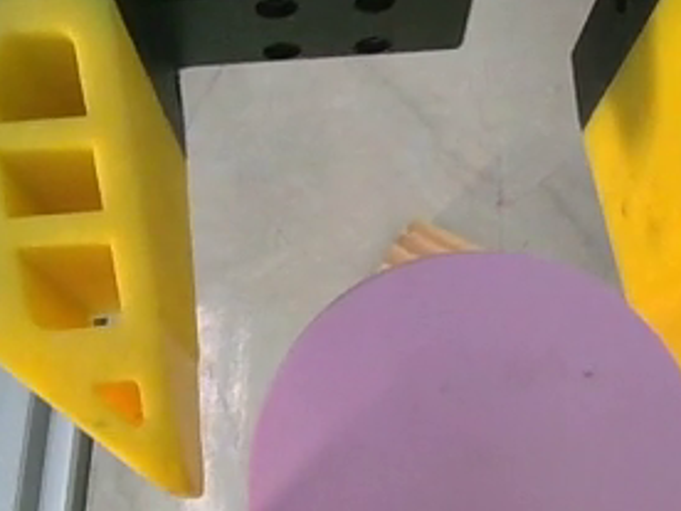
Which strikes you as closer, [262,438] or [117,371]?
[262,438]

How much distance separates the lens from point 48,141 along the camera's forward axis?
0.120 m

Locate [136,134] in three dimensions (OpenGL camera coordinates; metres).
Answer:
(-0.024, 0.015, -0.124)

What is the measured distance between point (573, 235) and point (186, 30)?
22.3 centimetres

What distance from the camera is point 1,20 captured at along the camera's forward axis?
118 millimetres

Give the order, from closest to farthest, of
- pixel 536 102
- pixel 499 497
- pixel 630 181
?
pixel 499 497, pixel 630 181, pixel 536 102

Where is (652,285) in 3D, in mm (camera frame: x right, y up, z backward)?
(44, -4, -134)

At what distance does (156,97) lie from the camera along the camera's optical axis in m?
0.138

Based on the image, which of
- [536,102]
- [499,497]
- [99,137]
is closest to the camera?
[499,497]

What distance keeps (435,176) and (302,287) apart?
6.7cm

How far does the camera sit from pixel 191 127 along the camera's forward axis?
0.410 m

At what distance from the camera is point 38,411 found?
36.7 cm

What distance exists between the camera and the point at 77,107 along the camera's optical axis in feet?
0.427

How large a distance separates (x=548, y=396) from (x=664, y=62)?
0.219 feet

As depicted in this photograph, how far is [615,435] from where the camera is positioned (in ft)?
0.254

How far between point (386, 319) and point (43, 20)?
63mm

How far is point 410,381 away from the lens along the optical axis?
0.259 ft

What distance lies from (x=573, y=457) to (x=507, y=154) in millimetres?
304

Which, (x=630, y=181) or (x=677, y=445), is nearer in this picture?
(x=677, y=445)

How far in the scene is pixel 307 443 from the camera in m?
0.079

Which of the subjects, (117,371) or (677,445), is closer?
(677,445)

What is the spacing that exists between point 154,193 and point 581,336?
0.067m

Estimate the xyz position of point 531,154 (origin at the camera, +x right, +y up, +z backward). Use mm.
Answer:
(74, 39, -370)
